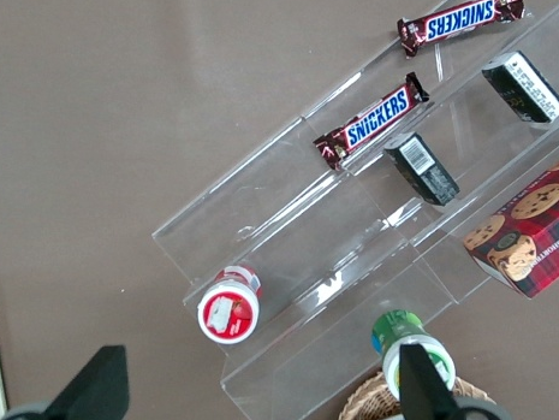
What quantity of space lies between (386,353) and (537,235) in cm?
15.6

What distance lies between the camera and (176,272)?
1.973 ft

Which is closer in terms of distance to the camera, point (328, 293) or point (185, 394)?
point (328, 293)

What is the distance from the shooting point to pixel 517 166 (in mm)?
528

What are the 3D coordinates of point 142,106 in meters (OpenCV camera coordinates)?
(-0.165, -0.125, 0.577)

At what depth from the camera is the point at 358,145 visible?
521 millimetres

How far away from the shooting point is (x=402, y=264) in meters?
0.468

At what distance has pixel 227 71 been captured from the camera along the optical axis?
22.50 inches

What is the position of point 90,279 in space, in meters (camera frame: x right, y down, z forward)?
(-0.231, 0.085, 0.604)

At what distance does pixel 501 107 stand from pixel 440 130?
0.253ft

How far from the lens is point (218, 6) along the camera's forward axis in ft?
1.842

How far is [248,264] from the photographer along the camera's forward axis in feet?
1.933

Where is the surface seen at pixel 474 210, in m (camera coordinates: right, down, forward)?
(0.203, 0.000, 0.491)

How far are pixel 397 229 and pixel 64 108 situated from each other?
426 mm

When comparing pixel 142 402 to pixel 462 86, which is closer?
pixel 462 86

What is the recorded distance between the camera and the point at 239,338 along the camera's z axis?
0.441m

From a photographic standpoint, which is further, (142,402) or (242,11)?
(142,402)

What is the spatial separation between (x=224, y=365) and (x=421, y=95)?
1.275ft

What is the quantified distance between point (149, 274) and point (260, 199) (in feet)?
0.547

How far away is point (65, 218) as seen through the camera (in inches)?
23.41

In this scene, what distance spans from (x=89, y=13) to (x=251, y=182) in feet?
0.902
